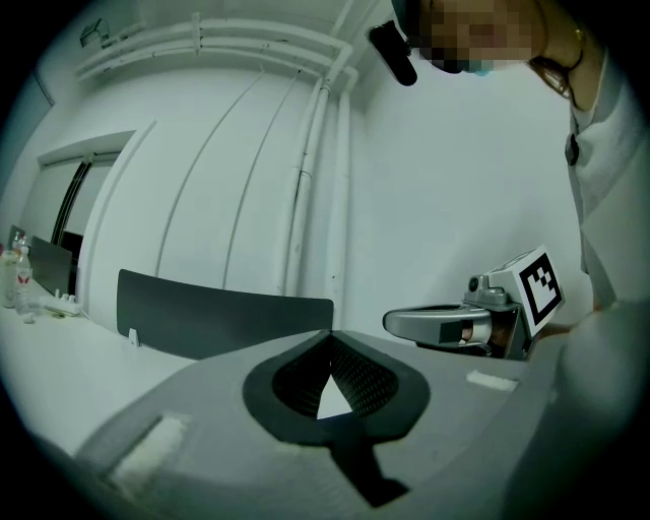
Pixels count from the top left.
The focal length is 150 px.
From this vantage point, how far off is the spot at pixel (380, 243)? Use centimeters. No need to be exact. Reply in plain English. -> 78 cm, roughly.
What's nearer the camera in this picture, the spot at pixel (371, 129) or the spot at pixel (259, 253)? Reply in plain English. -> The spot at pixel (259, 253) is closer to the camera.
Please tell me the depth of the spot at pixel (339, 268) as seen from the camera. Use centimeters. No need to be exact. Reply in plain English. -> I'd say 60 cm.
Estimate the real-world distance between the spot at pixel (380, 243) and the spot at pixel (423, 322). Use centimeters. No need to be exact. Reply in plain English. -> roughly 70 cm
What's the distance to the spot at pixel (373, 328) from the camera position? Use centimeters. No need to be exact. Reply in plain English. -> It's 66 cm away.
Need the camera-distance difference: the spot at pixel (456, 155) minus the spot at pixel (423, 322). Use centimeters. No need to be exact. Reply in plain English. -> It's 35 cm farther away.
